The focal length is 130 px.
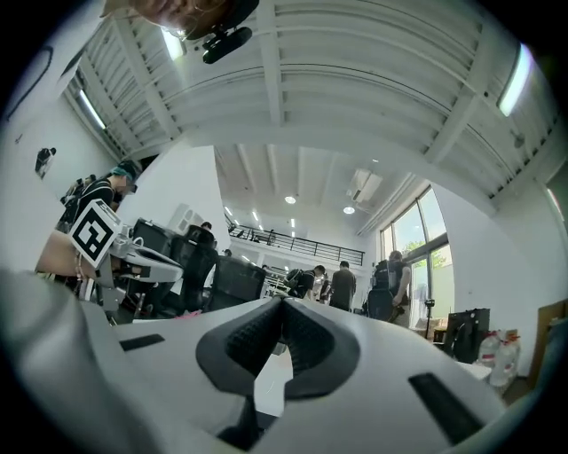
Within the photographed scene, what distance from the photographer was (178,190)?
233.8 centimetres

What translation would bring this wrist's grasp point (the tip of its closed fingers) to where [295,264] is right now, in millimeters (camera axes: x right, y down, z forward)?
(555, 1757, 6528)

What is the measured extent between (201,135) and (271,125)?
3.698 feet

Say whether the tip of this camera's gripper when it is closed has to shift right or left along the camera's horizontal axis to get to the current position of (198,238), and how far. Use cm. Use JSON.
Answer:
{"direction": "left", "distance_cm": 81.2}

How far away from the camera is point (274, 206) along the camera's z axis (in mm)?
7462

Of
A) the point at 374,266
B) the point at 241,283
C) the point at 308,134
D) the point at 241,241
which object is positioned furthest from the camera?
the point at 241,241

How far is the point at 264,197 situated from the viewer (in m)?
7.59

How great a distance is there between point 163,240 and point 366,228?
767.5 centimetres

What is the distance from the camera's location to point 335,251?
668.6cm

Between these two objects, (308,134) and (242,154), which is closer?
(308,134)

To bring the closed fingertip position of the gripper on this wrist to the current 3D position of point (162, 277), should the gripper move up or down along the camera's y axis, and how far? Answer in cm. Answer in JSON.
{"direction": "down", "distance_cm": 2.5}

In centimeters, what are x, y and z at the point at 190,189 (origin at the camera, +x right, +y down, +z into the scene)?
(-220.7, -93.7, 270.2)

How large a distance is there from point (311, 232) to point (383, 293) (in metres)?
5.83

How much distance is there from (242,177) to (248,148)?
185.6 cm

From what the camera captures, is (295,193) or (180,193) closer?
(180,193)

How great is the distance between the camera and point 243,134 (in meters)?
1.46

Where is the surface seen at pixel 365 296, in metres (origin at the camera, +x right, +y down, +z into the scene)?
(3.667, 3.068, 5.149)

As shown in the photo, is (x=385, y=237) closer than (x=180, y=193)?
No

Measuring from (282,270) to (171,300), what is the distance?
614.4 centimetres

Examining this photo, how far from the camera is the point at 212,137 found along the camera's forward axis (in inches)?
61.15

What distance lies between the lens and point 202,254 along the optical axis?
3.808ft

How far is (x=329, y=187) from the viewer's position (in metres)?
6.18

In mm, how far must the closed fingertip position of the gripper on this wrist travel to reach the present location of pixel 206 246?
1314

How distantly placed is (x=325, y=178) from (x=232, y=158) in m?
4.65

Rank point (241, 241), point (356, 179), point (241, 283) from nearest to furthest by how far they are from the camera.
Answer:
point (241, 283) → point (356, 179) → point (241, 241)

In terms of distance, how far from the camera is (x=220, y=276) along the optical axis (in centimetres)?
114.7

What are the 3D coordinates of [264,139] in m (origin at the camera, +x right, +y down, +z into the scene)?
(-0.238, -1.102, 1.457)
